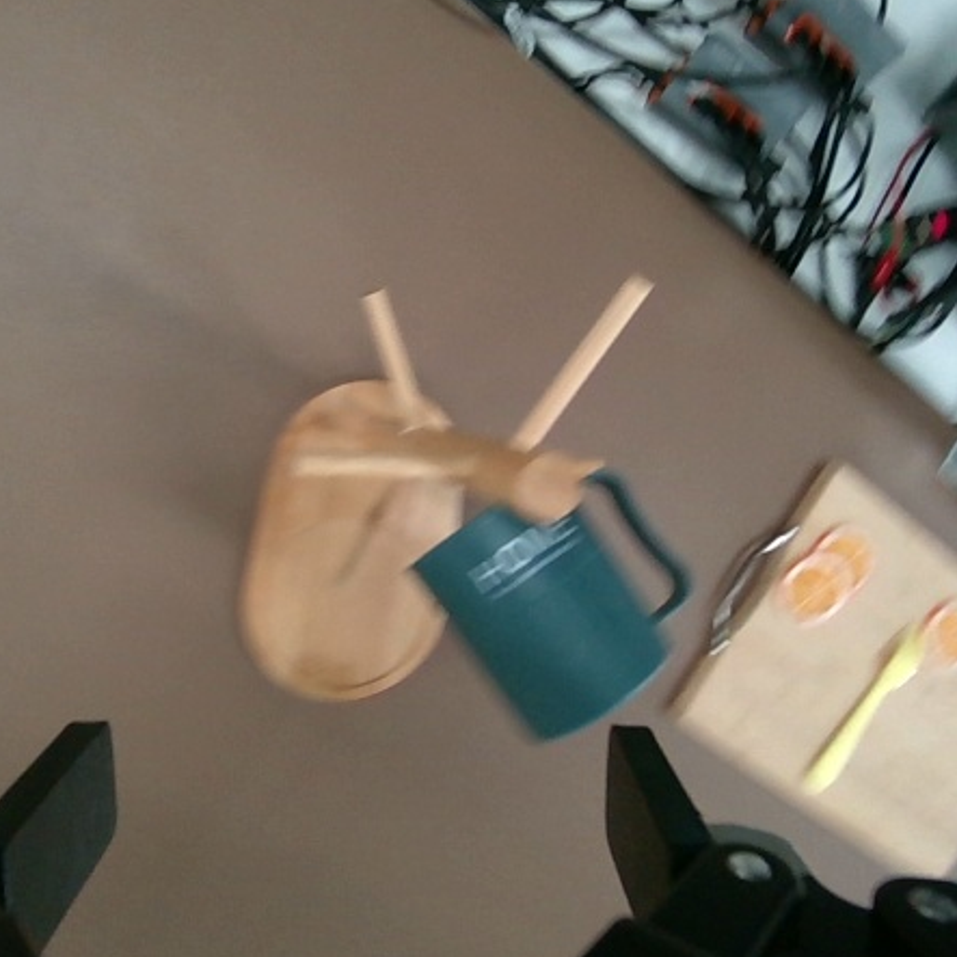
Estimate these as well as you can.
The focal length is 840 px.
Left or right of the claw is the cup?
right

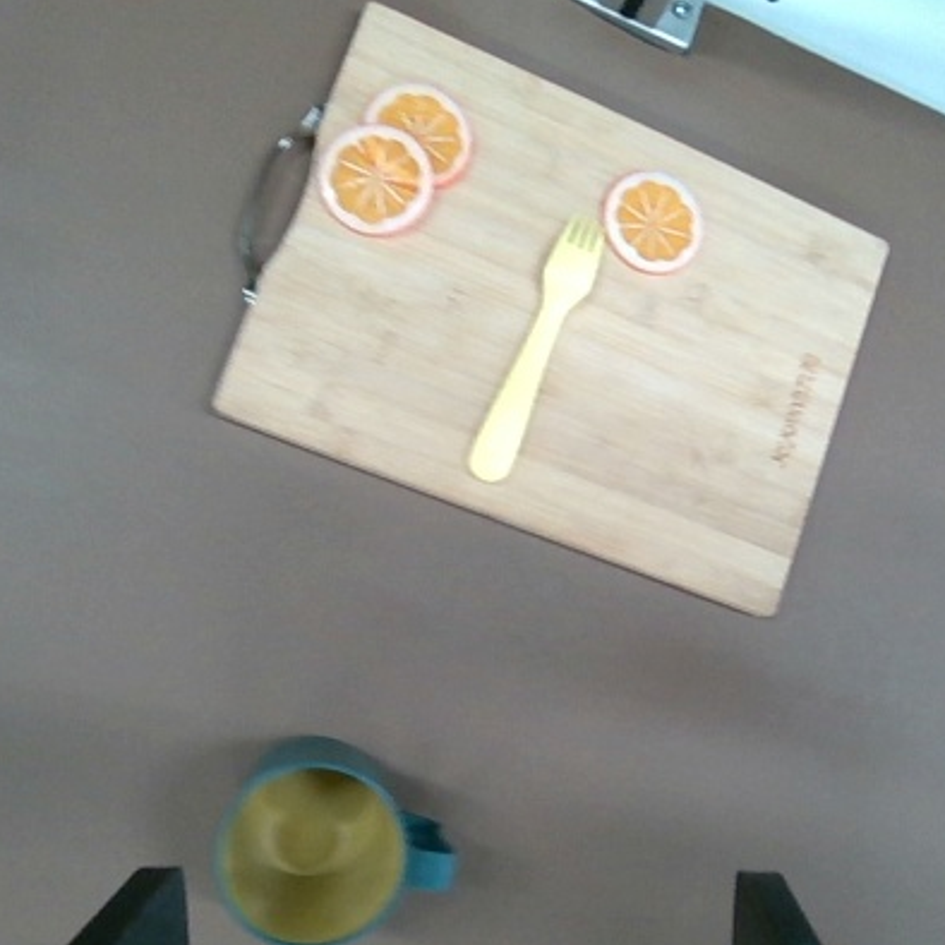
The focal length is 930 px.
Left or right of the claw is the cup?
left

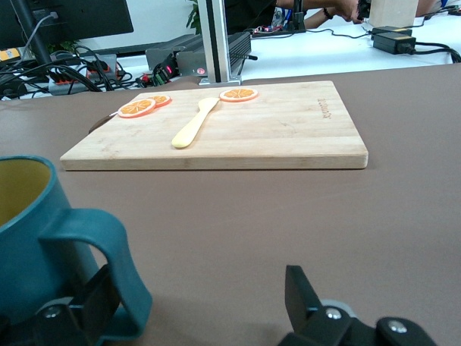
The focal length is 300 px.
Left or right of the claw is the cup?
left

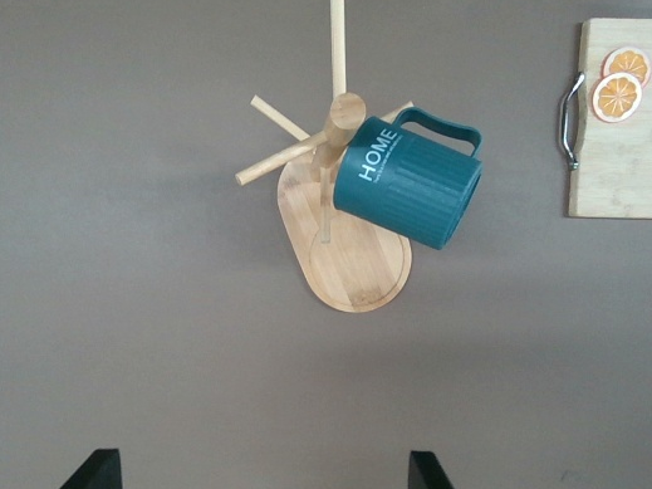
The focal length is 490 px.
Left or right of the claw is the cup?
right

